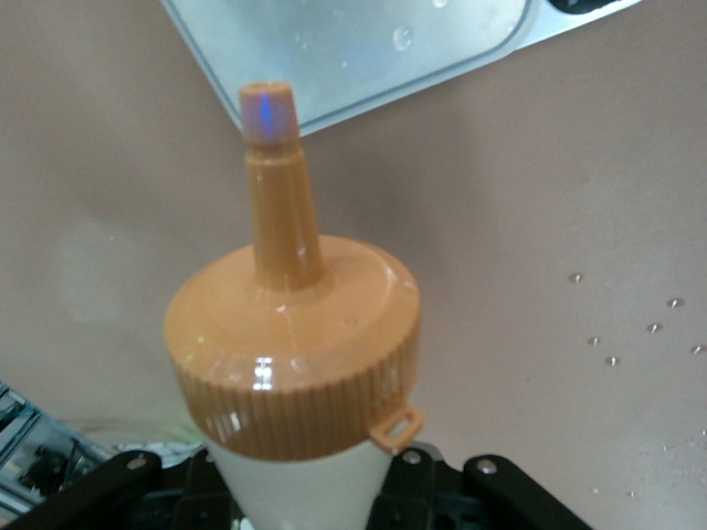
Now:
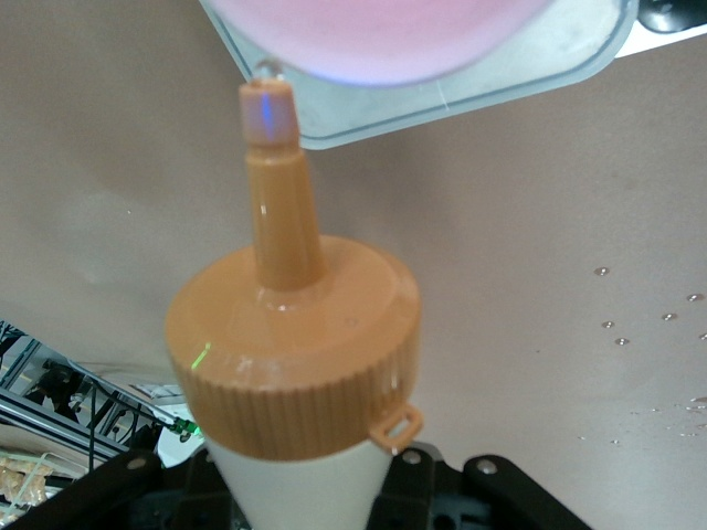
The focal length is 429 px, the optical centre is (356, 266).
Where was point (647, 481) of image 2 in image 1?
out of view
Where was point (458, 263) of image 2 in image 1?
[432, 277]
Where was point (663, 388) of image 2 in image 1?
[668, 418]
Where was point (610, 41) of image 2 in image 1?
[523, 18]
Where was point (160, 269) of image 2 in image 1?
[141, 302]
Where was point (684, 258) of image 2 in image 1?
[654, 258]
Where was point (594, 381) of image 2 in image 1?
[593, 413]
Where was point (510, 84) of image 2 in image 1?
[443, 65]
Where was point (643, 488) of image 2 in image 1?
out of view
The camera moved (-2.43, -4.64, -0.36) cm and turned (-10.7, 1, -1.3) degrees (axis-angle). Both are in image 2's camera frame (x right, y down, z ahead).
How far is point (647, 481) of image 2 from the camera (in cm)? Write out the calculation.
In image 1: out of view, so can't triangulate
Estimated depth ≈ 59.1 cm
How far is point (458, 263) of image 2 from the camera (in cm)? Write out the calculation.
In image 1: (432, 277)
Lens distortion: small
Corrected for the turn = (432, 277) rotated by (10.7, -1, 1.3) degrees = (426, 198)
Disparity in y = 198 - 263 = -65 px
Pixels from centre = 198 - 266 = -68 px
Depth = (focal length · move down - pixels from centre · move ahead) / disparity = (429 · (-4.64) - (-68) · (-0.36)) / (-65) = (-1990.56 - 24.48) / (-65) = -2015.04 / (-65) = 31.0 cm
